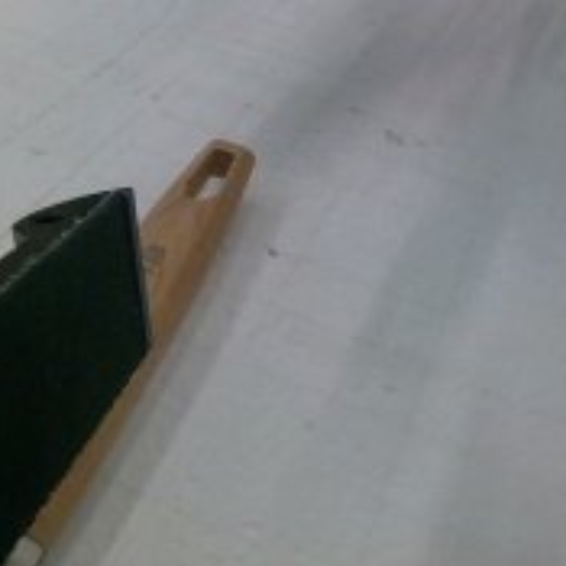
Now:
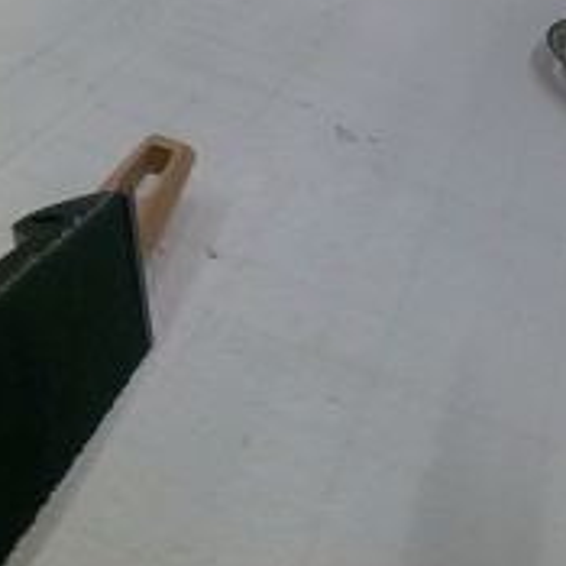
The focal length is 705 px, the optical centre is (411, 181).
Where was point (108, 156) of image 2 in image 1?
[174, 161]
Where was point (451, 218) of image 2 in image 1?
[498, 217]
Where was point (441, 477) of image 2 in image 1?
[494, 462]
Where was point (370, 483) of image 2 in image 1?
[427, 466]
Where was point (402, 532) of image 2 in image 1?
[459, 512]
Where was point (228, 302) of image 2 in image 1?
[288, 296]
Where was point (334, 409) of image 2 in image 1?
[391, 397]
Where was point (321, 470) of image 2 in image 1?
[381, 454]
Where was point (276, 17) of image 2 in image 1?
[325, 27]
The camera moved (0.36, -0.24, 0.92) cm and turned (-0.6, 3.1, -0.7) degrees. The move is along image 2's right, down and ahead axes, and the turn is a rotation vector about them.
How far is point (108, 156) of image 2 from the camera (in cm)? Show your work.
Same point in image 1: (174, 161)
Lens distortion: small
Corrected for the turn = (174, 161) rotated by (0.6, -3.1, 0.7) degrees = (131, 150)
Disparity in x = 131 − 108 = 23 px
Pixels from centre = 131 − 411 = -280 px
Depth = (focal length × move right − pixels from centre × move ahead) ÷ disparity = (705 × 0.36 − (-280) × 0.92) ÷ 23 = (253.8 − (-257.6)) ÷ 23 = 511.4 ÷ 23 = 22.2 cm
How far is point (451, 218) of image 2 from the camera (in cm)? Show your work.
Same point in image 1: (498, 217)
Lens distortion: small
Corrected for the turn = (498, 217) rotated by (0.6, -3.1, 0.7) degrees = (459, 210)
Disparity in x = 459 − 451 = 8 px, too small to triangulate
Depth by eye ≈ 23.9 cm
